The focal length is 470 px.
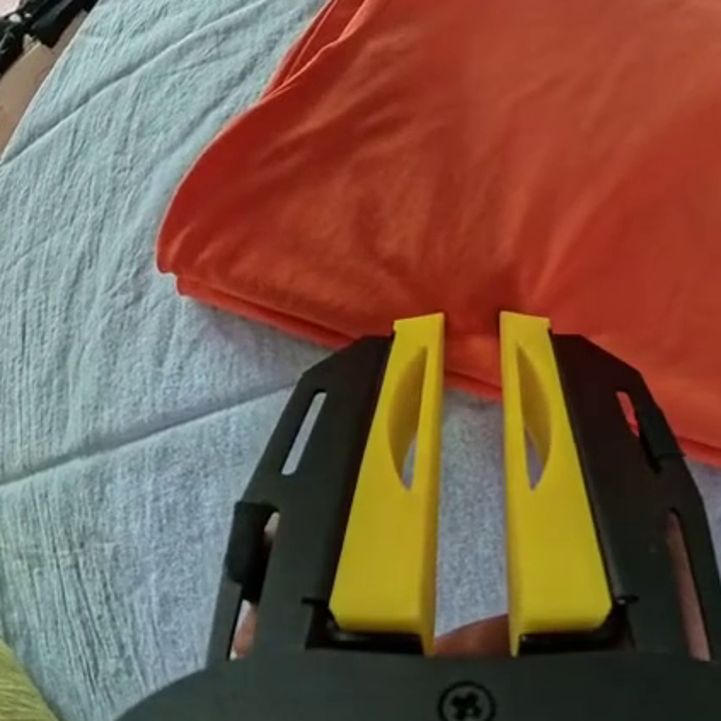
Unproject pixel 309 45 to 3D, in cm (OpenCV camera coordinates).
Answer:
(-3.0, -14.1, 19.2)

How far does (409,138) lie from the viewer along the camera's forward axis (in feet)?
0.53

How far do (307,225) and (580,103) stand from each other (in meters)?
0.11

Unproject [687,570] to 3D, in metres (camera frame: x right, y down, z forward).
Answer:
(0.048, 0.033, 0.056)

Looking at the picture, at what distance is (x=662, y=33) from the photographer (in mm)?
140

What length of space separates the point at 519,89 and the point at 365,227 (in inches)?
3.11

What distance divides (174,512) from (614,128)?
218 mm

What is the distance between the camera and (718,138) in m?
0.13

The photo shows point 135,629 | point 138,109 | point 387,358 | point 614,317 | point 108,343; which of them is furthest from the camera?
point 138,109

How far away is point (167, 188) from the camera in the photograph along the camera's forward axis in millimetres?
220

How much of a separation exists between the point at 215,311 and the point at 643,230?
162mm

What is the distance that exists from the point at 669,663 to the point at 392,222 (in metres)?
0.14

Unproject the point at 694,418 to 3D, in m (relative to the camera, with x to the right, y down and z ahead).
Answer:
(0.095, 0.018, 0.114)

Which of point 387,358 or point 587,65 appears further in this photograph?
point 587,65

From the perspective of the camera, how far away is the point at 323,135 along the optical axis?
0.556 ft

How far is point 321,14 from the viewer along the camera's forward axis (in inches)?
7.67

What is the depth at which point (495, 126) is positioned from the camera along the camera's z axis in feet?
0.50

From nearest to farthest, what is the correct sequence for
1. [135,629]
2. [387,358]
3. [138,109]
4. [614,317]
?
[387,358], [614,317], [135,629], [138,109]

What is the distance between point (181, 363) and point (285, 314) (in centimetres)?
5.4

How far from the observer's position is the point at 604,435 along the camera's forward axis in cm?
7.7

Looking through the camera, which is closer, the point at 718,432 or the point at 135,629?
the point at 718,432

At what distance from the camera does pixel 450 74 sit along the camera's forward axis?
0.16 meters

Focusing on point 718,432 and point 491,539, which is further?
point 491,539
